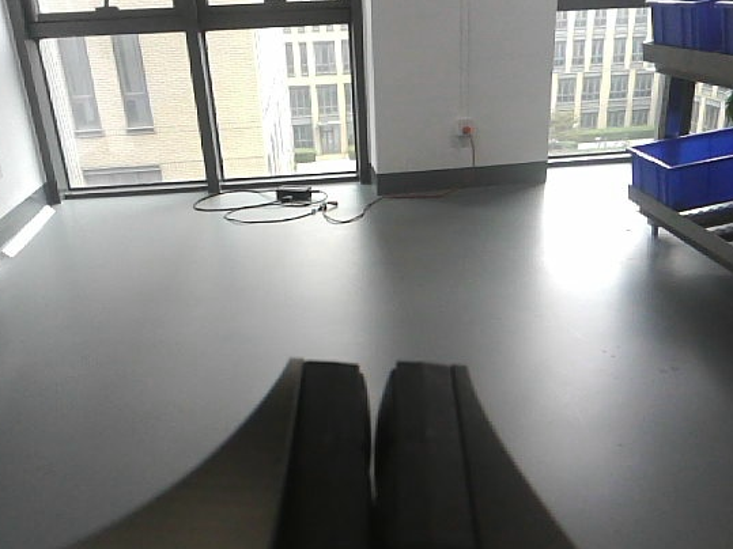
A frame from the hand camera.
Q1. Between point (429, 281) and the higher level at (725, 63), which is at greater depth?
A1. point (429, 281)

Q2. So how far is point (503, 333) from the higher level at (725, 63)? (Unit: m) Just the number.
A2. 1.03

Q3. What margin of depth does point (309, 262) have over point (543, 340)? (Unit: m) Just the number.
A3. 0.64

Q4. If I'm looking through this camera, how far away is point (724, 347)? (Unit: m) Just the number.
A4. 1.88

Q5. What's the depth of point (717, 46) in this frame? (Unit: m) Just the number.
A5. 2.04

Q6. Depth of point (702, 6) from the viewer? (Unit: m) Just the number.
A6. 2.06

